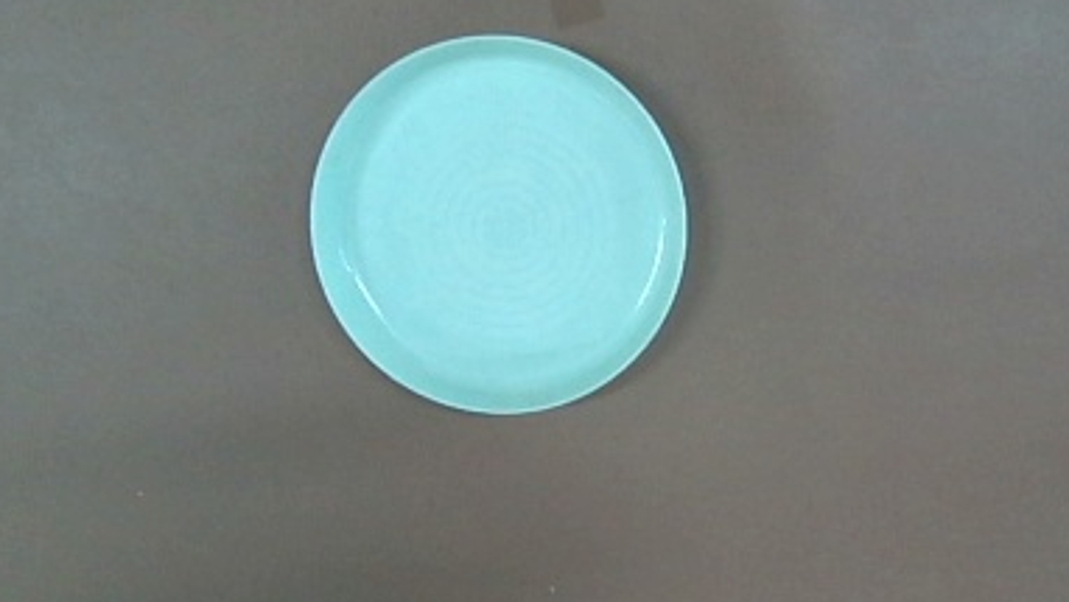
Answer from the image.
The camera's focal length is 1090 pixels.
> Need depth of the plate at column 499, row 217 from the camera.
The camera is 54.4cm from the plate at column 499, row 217.
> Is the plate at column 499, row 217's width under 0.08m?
No
